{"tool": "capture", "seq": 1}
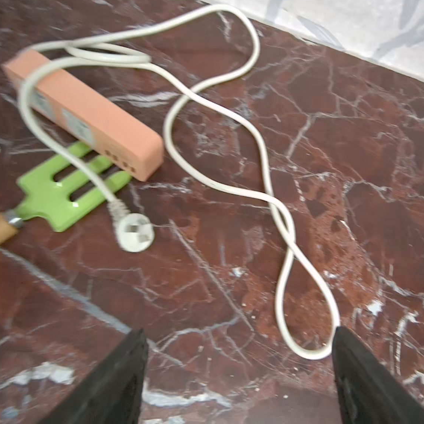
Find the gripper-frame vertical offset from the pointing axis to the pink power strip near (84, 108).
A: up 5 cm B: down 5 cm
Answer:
A
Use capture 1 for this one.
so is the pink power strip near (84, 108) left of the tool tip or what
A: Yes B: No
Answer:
A
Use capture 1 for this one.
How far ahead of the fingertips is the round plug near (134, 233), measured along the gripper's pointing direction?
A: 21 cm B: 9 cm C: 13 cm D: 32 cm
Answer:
C
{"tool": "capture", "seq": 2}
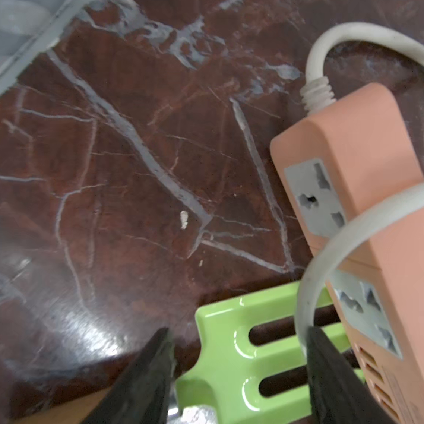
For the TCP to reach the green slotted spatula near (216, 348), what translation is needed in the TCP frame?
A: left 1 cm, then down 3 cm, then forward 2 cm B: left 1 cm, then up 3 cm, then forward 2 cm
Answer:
A
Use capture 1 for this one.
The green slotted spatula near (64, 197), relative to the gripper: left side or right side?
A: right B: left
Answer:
B
